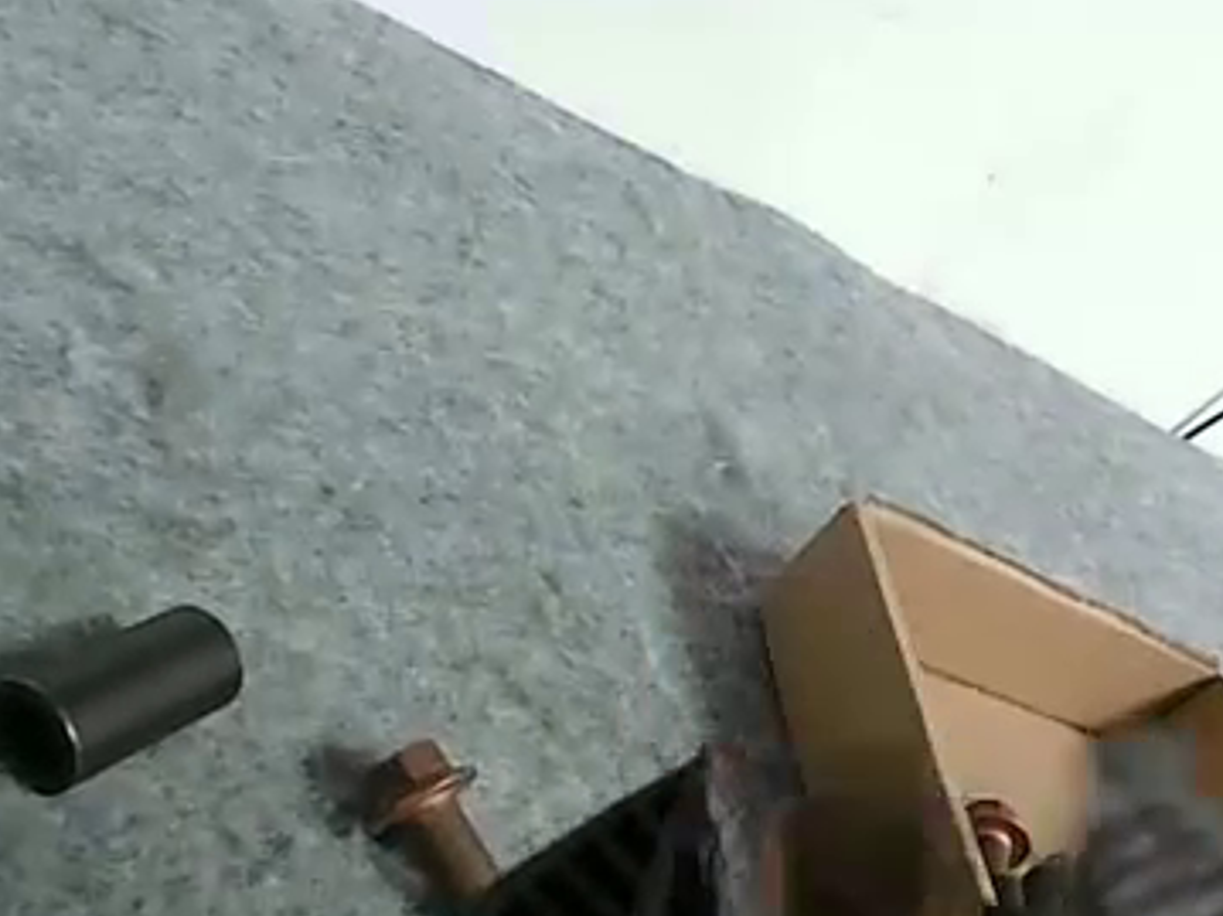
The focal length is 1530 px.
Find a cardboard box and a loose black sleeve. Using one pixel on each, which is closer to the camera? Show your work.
Cardboard box: at (867, 655), depth: about 33.7 cm
Loose black sleeve: at (117, 692), depth: about 22.1 cm
Depths: 22.1 < 33.7
Closer to the camera: loose black sleeve
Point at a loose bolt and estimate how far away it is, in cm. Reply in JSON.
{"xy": [430, 808], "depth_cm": 25.2}
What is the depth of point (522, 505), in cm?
34.0
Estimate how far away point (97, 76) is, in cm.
33.4
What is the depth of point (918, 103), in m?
0.538
